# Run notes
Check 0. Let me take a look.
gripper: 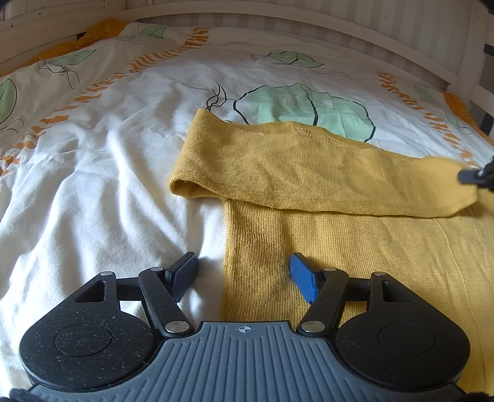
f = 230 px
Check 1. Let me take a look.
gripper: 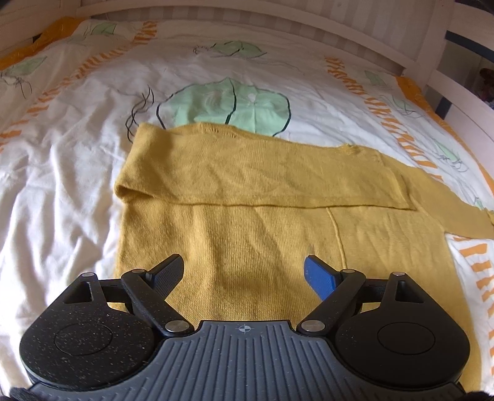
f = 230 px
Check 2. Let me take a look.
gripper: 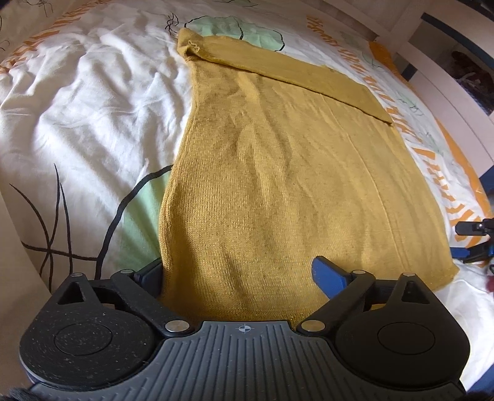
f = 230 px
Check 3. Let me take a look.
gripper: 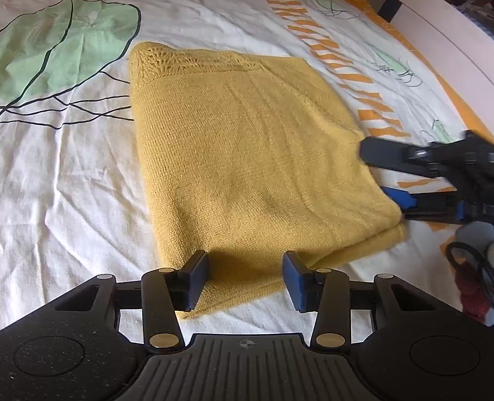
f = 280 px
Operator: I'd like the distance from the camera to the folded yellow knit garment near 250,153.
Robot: about 0.193 m
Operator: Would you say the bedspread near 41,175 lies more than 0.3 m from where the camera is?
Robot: no
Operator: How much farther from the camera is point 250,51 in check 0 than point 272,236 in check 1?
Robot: 0.539 m
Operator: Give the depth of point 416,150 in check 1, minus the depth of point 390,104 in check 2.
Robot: -0.089 m
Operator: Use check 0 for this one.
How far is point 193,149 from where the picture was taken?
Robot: about 0.190 m
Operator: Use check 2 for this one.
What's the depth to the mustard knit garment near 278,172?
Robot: about 0.192 m
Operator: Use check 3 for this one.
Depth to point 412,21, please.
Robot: about 0.735 m
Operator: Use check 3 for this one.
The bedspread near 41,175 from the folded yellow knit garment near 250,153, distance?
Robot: about 0.153 m
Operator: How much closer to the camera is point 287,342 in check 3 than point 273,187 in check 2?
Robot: 0.121 m
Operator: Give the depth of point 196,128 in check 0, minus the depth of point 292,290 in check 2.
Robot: 0.078 m
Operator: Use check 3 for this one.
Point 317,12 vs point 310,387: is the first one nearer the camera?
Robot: no
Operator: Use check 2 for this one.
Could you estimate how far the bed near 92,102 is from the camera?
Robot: about 0.167 m
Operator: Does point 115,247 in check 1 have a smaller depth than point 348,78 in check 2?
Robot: yes
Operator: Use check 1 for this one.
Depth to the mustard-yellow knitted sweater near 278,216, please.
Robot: about 0.221 m
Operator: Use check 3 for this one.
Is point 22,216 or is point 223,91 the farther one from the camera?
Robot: point 223,91
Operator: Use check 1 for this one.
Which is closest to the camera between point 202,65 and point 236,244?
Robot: point 236,244
